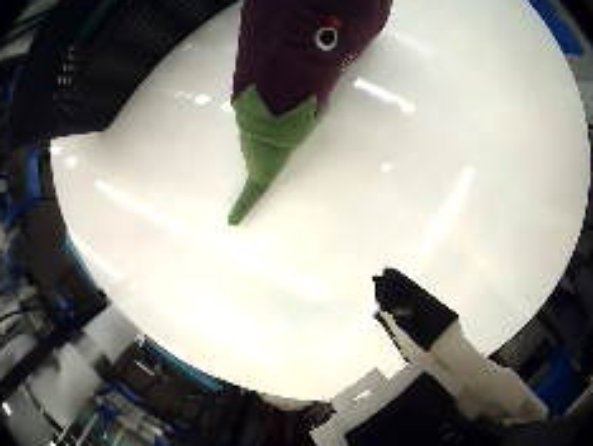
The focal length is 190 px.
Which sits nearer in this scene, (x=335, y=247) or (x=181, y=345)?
(x=335, y=247)

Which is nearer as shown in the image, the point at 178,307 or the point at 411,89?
the point at 411,89

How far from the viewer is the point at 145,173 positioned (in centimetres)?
16.4

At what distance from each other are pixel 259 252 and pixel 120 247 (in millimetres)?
203

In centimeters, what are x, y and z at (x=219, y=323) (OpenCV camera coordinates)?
(-9.4, 12.2, 20.4)

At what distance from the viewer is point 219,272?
0.184 metres

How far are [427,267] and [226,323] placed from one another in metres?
0.227

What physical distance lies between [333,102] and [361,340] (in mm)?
239

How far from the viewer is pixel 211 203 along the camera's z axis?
0.165 meters

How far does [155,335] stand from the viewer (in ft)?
0.769

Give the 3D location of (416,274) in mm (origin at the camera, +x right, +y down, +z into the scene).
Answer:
(116, 49, 161)

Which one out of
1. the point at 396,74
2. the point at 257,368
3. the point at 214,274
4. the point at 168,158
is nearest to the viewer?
the point at 396,74

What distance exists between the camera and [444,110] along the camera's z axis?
0.398 ft

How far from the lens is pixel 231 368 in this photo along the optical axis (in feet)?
0.754

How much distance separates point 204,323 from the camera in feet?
0.682

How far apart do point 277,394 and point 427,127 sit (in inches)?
15.67

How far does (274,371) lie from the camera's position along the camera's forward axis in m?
0.220

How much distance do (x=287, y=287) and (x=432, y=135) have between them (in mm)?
189

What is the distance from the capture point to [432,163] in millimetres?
135

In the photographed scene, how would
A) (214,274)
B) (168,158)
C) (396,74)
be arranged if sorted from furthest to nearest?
1. (214,274)
2. (168,158)
3. (396,74)

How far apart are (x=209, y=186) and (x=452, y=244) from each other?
23.4 cm

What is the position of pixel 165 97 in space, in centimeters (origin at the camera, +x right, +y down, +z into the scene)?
(-12.8, -12.5, 14.2)

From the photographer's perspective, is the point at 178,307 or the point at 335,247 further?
the point at 178,307
